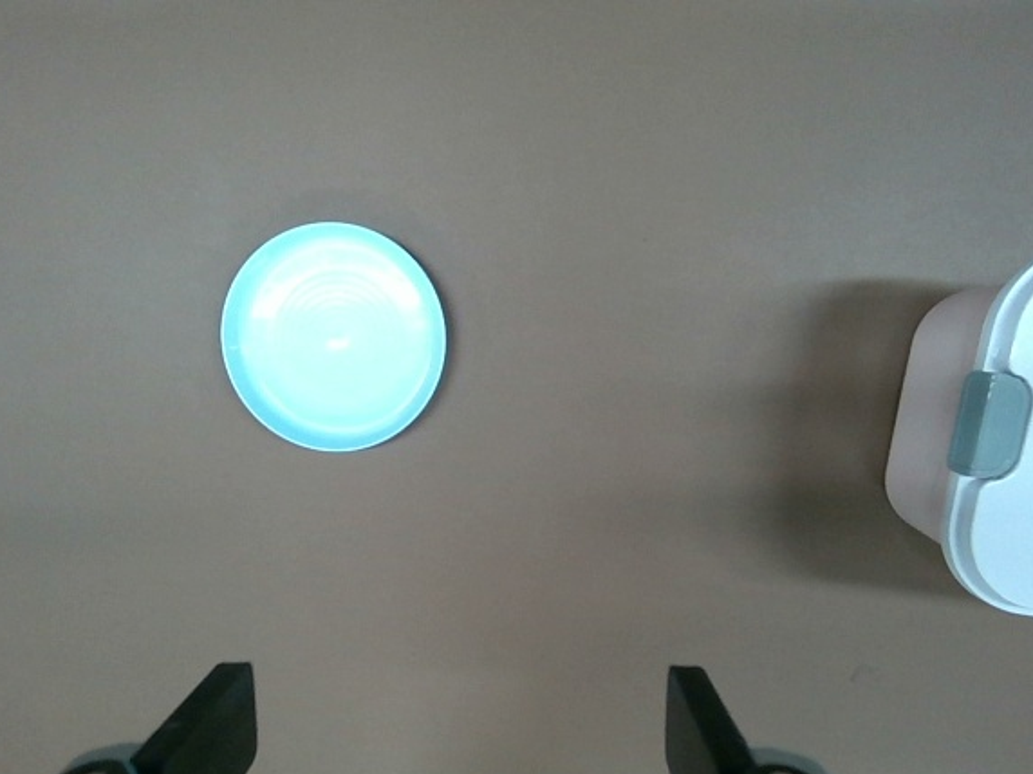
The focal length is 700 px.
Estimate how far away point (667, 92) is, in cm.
54.3
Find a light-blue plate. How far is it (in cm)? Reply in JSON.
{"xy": [331, 316], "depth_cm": 57.5}
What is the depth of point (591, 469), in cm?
59.3
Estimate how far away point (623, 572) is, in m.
0.607
